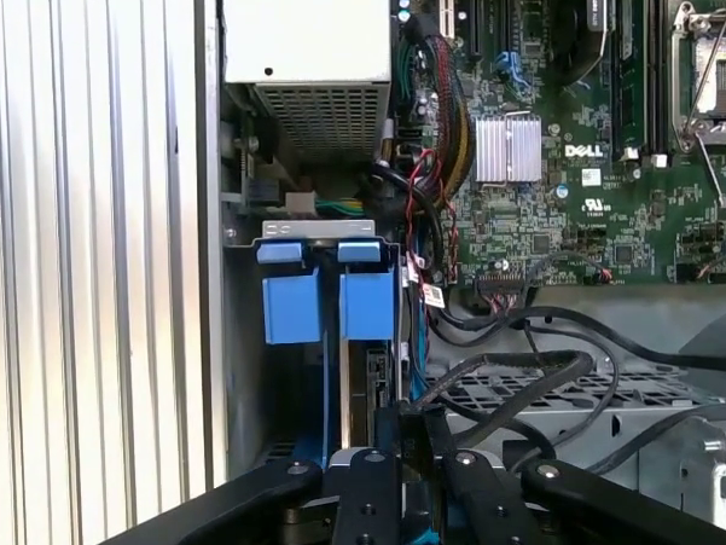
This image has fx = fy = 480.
Can you tell how far the green motherboard at pixel (564, 191) is from the camera?
[1] 7.7 inches [2] 20.2 inches [3] 32.8 inches [4] 12.4 inches

[4] 12.4 inches

Quick one: depth of the grey power-supply box at pixel (308, 35)?
[1] 12.4 inches [2] 2.2 inches [3] 3.9 inches [4] 7.0 inches

[4] 7.0 inches

Kindly provide the distance between the green motherboard at pixel (564, 191) and the grey power-supply box at pixel (308, 35).
[1] 2.3 inches [2] 4.3 inches [3] 15.7 inches [4] 8.3 inches

[4] 8.3 inches

I'd like to know which is nearer the camera: the surface at (169, 316) or the disk at pixel (367, 305).
[1] the surface at (169, 316) [2] the disk at pixel (367, 305)

[2] the disk at pixel (367, 305)

Give the depth of the surface at (405, 63) relative to the camera.
[1] 23.7 inches [2] 11.4 inches

[2] 11.4 inches

